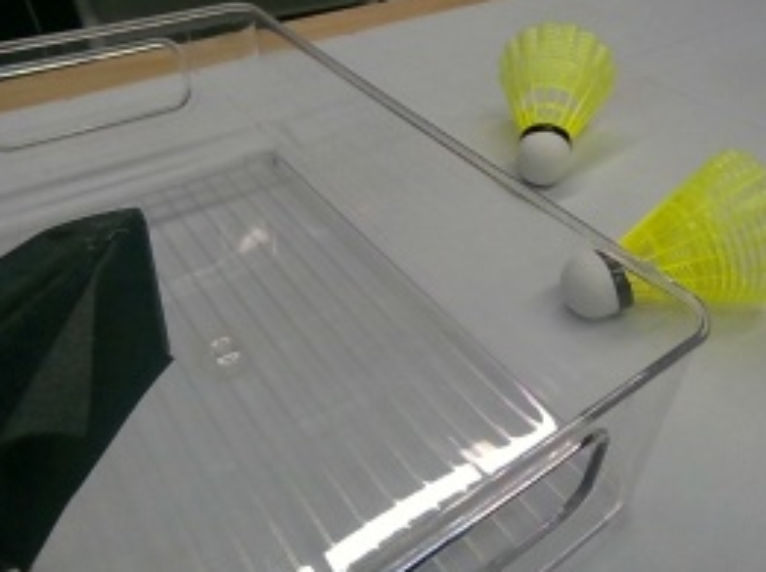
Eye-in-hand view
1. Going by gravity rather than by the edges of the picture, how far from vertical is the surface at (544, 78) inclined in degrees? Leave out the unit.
52
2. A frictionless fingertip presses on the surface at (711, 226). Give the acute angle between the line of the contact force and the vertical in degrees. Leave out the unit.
52
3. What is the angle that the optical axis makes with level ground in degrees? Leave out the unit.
42
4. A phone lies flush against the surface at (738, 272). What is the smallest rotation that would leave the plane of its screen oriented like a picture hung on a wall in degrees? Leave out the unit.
31
